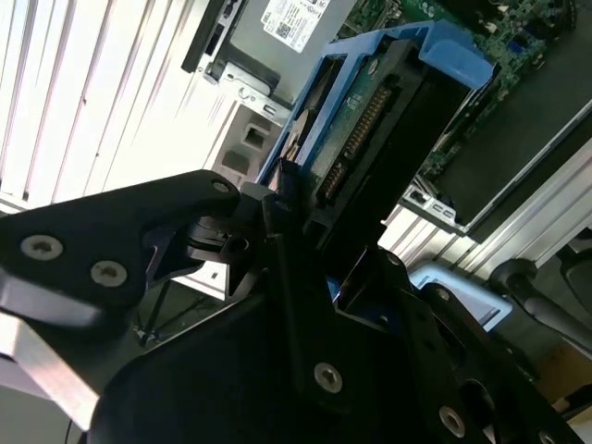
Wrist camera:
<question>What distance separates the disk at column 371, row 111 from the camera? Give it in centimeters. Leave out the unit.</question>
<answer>11.1</answer>
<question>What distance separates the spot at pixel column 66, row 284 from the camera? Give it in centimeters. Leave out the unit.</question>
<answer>6.3</answer>
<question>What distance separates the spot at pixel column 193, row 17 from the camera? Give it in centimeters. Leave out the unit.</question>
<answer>30.1</answer>
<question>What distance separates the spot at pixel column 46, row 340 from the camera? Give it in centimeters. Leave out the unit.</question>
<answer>6.2</answer>
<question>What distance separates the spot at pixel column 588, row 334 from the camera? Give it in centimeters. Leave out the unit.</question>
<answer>54.7</answer>
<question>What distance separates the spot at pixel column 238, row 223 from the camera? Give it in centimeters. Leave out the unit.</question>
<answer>11.3</answer>
